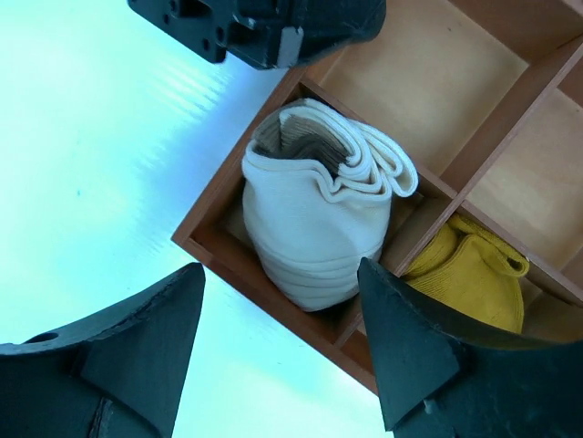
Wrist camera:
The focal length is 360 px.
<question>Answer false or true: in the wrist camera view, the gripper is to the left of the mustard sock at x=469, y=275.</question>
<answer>true</answer>
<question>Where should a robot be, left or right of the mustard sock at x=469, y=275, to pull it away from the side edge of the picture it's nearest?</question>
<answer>left</answer>
